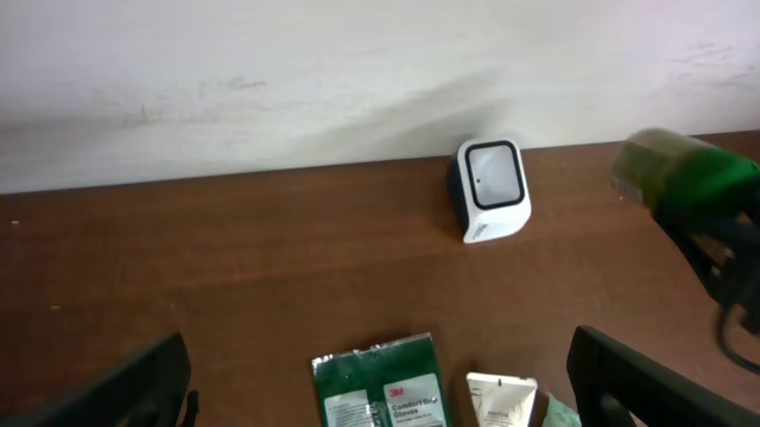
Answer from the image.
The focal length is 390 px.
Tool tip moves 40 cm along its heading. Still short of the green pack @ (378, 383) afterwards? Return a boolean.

False

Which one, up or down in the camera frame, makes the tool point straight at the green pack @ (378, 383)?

Shift down.

